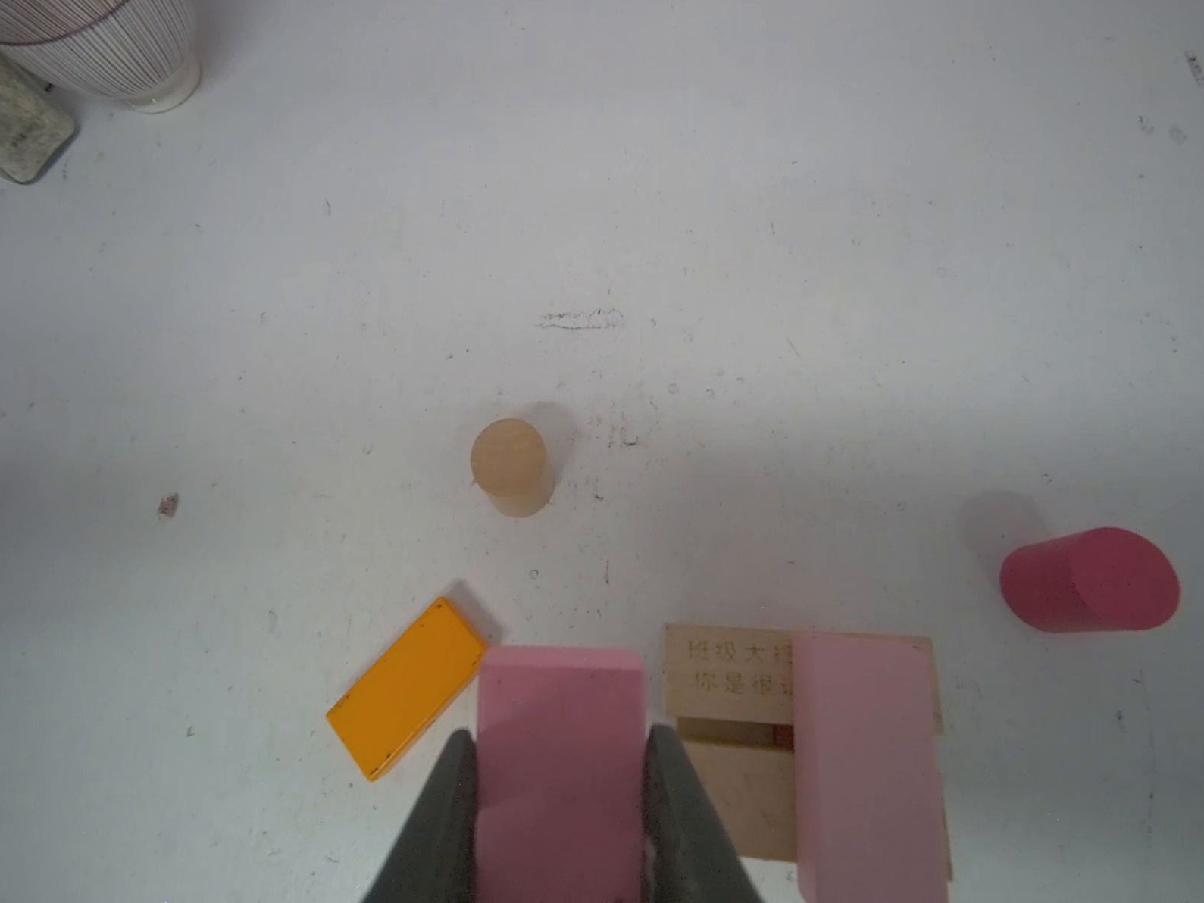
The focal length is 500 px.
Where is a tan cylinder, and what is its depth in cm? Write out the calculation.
Position in the image: (511, 466)
Edge pixels: (483, 491), (545, 443)
Size in the image = √((545 − 483)² + (491 − 443)²) = 78 px
Actual size ≈ 2.8 cm
Depth = focal length × actual size ÷ size in the image = 500 × 2.8 ÷ 78 = 17.9 cm
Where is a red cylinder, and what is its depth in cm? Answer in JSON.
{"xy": [1087, 579], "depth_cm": 15.5}
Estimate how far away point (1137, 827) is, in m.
0.158
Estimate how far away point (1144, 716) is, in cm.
16.7
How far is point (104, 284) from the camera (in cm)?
27.6
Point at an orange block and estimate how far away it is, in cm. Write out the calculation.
Position in the image: (409, 685)
Edge pixels: (379, 660), (439, 717)
Size in the image = √((439 − 379)² + (717 − 660)²) = 83 px
Actual size ≈ 2.9 cm
Depth = focal length × actual size ÷ size in the image = 500 × 2.9 ÷ 83 = 17.5 cm
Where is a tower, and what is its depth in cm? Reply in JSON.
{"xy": [729, 678], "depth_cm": 14.5}
